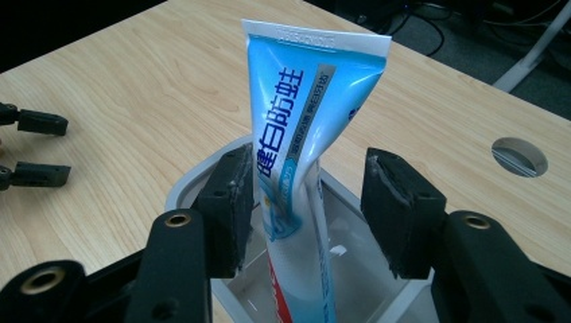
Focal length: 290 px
Operator: Quick one: how much further out is the grey open-topped holder at pixel <181, 190> than the spot at <286, 96>? Report lengths in millimeters. Number only.
Robot: 46
Operator: What's the z-distance of the spot at <272, 158> from the camera? Report lengths in millimeters. Number only.
Robot: 97
Operator: How distant is the grey open-topped holder at pixel <181, 190> from the spot at <536, 94>? Report lengths in millimeters. Number only.
Robot: 1586
Operator: Could you estimate how far the spot at <272, 34> is from the camera? Report lengths in millimeters. Number only.
Robot: 105
Operator: Could you estimate how far the spot at <536, 94> is from the camera? Report lengths in millimeters. Number only.
Robot: 1232
Operator: Judging by depth only, is the spot at <458, 159> nearer to the viewer than the spot at <253, 61>? (yes/no)
Robot: No.
Operator: Looking at this photo, what's the depth of the spot at <267, 16>? Report lengths in millimeters. Number only.
Robot: 448
